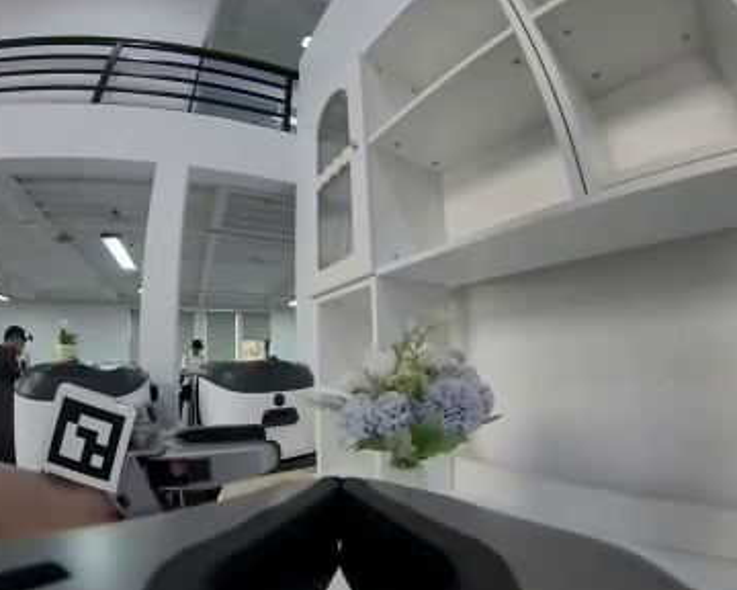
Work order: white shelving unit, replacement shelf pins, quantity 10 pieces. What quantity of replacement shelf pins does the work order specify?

The work order specifies 10 pieces.

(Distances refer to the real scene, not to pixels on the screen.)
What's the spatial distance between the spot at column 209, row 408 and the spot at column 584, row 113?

Roughly 139.3 cm.

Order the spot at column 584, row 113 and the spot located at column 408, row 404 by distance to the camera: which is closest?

I'd say the spot located at column 408, row 404.

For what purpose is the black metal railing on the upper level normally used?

It is normally used to prevent people from falling from the raised level.

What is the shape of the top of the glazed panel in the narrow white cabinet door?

The top of the glazed panel is a rounded arch.

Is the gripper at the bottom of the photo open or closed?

It appears closed.

